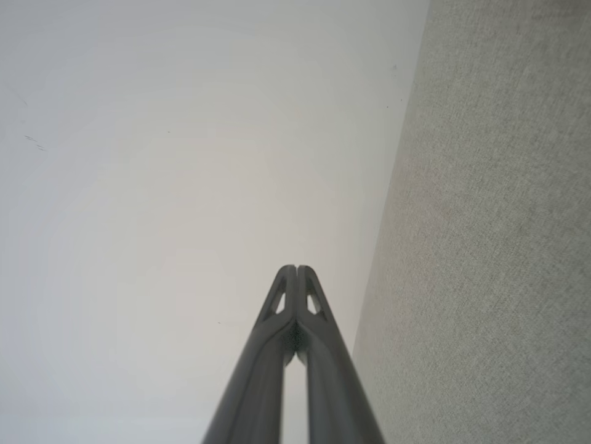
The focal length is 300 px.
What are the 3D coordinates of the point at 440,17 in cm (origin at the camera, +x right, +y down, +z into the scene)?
(12.6, -17.7, 25.9)

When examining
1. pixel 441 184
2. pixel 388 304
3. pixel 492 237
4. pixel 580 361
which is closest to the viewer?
pixel 580 361

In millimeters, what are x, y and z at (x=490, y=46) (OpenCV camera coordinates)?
(121, -108, 184)

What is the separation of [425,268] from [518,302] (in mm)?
103

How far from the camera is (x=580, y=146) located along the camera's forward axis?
126 mm

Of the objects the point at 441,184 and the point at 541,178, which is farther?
the point at 441,184

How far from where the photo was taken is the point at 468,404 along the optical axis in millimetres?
201

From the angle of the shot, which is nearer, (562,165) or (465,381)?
(562,165)

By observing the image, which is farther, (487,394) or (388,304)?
(388,304)

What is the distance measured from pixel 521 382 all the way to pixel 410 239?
156 millimetres

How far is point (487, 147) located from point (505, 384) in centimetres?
13.8

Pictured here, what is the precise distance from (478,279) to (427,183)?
3.99 inches

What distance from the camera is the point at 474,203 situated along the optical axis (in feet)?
0.647

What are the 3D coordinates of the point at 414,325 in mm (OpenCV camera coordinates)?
(111, 97, 285)

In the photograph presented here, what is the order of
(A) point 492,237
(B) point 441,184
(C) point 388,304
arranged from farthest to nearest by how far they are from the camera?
(C) point 388,304
(B) point 441,184
(A) point 492,237

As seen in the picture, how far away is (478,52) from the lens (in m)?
0.197

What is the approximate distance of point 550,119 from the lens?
14.1 cm

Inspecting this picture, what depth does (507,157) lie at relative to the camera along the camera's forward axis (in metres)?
0.168

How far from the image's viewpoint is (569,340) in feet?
0.429

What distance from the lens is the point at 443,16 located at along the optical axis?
0.824 ft

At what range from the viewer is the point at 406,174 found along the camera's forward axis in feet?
1.062

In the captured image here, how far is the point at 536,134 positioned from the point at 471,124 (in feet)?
0.193

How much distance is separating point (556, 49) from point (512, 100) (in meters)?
0.031
